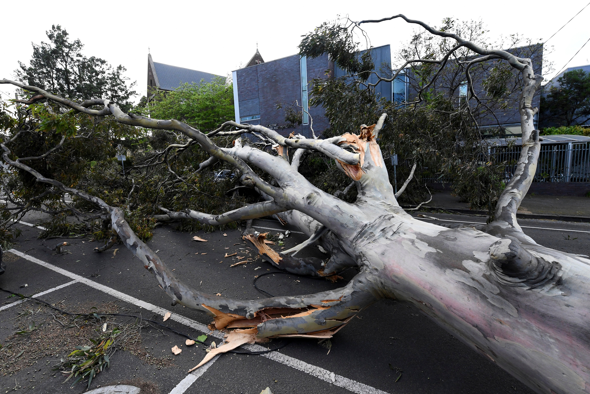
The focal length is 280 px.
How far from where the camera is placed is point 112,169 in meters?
8.68

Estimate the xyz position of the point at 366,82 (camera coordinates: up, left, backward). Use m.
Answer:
(5.78, -3.60, -14.35)

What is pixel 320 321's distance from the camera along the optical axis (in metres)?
2.56

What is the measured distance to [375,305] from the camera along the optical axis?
11.4 ft

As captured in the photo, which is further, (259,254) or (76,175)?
(76,175)

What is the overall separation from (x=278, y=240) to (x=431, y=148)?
12.6 feet

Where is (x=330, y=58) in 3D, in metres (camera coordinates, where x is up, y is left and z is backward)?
(3.95, -1.00, -8.13)

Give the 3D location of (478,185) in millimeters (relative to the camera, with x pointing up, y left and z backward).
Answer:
(218, -3343, -5202)

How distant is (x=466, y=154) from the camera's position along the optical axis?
575cm

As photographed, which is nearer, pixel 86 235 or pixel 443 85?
pixel 86 235

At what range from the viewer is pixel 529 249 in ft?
6.36

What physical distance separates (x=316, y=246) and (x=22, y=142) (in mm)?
6398

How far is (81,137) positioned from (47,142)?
609mm

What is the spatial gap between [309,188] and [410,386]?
2.19 m

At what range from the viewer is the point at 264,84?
19.6 m

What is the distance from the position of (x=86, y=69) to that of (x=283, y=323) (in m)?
28.0

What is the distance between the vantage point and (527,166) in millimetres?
3238

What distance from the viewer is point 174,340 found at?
2782mm

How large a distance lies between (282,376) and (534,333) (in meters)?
1.75

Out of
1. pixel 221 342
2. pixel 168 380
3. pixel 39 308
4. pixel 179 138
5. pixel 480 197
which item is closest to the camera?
pixel 168 380

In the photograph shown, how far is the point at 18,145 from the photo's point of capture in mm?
5808

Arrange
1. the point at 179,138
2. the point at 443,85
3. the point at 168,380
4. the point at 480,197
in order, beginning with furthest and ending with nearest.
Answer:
the point at 443,85, the point at 179,138, the point at 480,197, the point at 168,380

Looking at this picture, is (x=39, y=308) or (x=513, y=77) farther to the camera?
(x=513, y=77)
